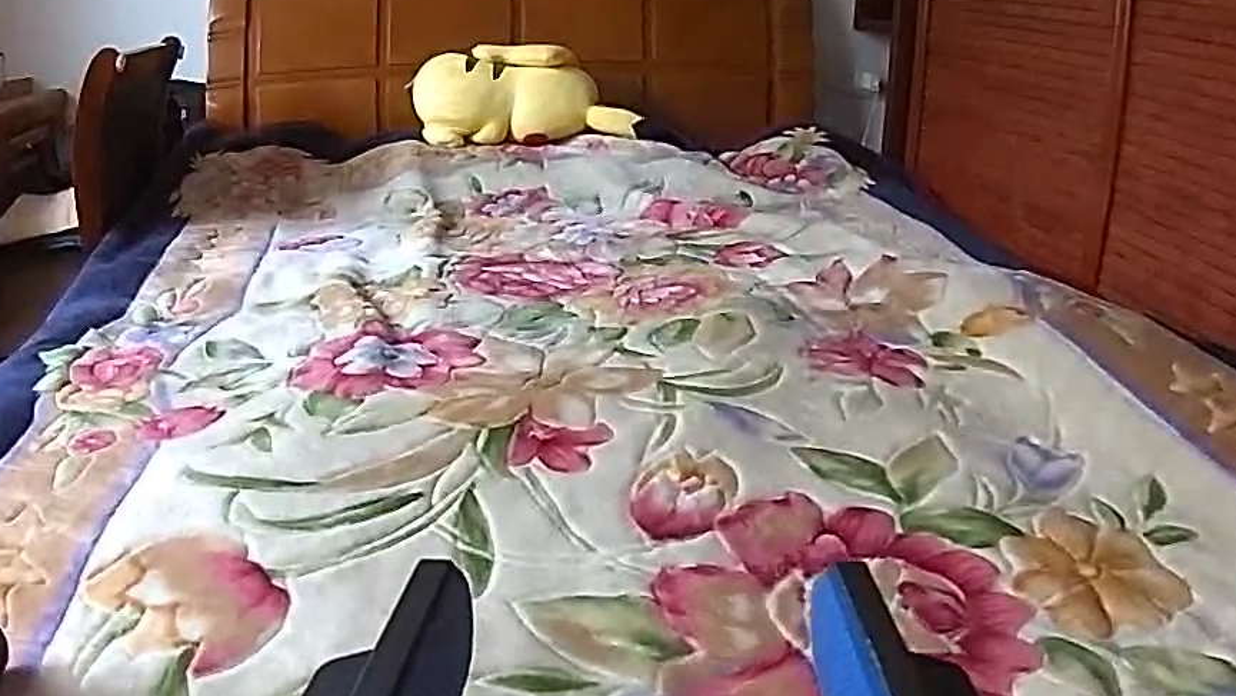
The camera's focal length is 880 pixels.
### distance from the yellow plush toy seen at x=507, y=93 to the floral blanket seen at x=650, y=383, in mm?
982 millimetres.

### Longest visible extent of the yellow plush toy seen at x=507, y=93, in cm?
35.6 centimetres.

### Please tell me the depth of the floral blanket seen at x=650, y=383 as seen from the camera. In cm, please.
83.5 centimetres.

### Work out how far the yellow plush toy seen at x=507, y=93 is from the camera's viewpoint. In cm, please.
161.6 centimetres.

